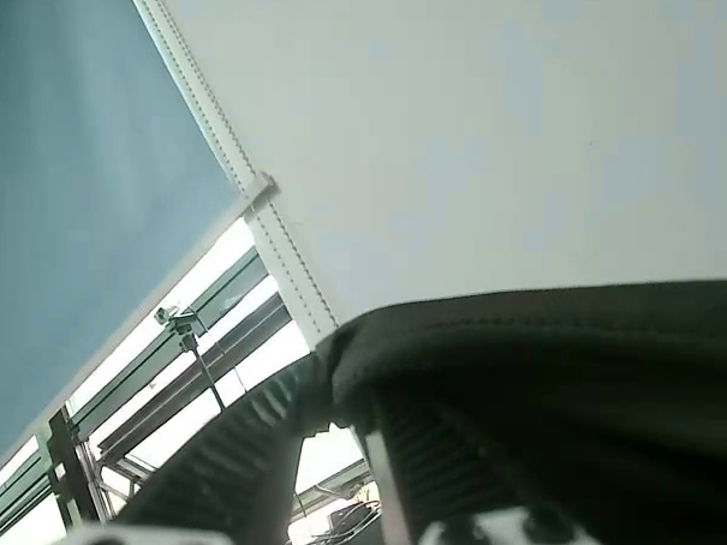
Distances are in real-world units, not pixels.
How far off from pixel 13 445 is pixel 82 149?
3.003ft

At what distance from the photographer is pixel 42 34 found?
59.79 inches

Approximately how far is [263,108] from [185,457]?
36.65 inches

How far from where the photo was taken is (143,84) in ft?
4.315

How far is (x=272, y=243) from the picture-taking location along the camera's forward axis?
939 millimetres

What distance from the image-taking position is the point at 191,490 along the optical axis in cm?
8.7

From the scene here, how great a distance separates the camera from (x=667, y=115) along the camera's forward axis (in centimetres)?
62.2

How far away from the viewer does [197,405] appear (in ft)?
4.863

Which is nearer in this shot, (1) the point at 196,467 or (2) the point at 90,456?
(1) the point at 196,467

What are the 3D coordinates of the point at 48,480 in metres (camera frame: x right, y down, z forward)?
(-0.987, 0.653, 1.712)

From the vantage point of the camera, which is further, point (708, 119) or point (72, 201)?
point (72, 201)

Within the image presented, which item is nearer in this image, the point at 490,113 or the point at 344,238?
the point at 490,113

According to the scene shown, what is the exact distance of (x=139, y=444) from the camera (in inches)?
63.25

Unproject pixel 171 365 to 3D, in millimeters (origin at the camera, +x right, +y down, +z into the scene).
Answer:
(-531, 257, 1507)

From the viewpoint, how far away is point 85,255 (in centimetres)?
145.0

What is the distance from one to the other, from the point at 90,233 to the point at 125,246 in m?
0.143

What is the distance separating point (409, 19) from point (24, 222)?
4.358ft
